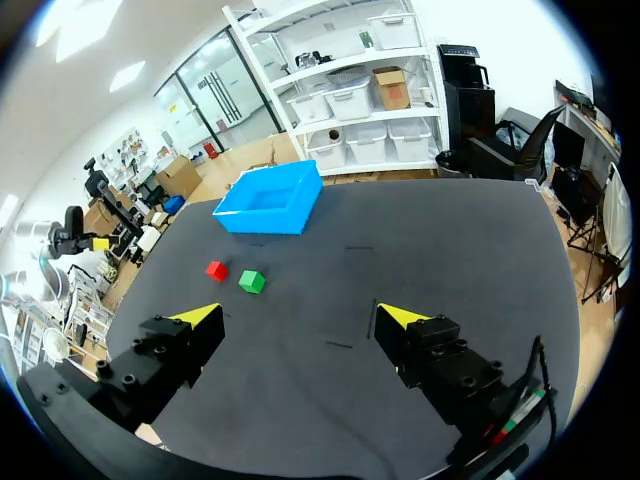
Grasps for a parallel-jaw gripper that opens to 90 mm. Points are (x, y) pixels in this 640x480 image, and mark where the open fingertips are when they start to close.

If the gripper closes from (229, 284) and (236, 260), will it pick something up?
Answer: No

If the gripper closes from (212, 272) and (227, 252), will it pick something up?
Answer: No

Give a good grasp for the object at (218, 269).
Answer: [[211, 283], [227, 262]]

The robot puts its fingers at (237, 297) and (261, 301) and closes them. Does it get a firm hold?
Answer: No

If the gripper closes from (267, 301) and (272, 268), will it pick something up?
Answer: No

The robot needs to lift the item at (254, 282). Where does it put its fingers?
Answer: [[252, 300], [257, 269]]

